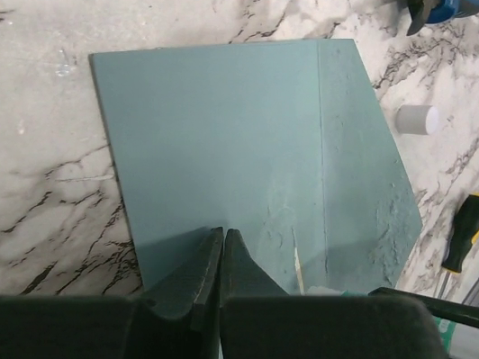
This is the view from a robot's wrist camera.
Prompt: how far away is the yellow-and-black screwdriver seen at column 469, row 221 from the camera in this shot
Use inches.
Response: Approximately 13.8 inches.

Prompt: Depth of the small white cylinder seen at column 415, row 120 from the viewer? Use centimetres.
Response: About 23.5 centimetres.

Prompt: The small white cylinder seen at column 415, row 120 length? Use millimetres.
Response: I make the small white cylinder seen at column 415, row 120 about 27 millimetres.

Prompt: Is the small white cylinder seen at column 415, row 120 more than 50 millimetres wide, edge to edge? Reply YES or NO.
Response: NO.

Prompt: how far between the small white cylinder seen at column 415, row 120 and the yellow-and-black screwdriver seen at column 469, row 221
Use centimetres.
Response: That's roughly 17.8 centimetres.

